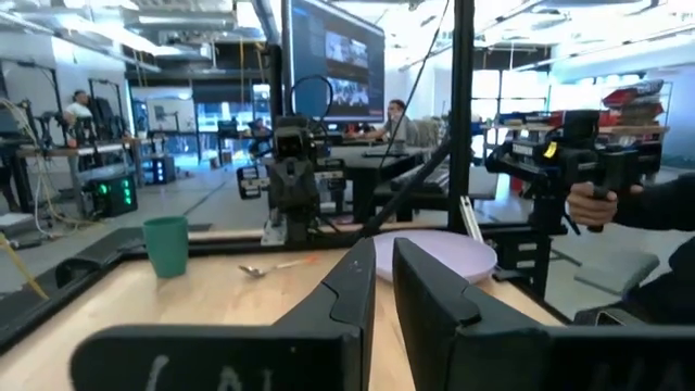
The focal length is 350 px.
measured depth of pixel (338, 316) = 6 centimeters
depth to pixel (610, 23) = 531 centimeters
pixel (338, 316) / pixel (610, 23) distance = 712 centimeters
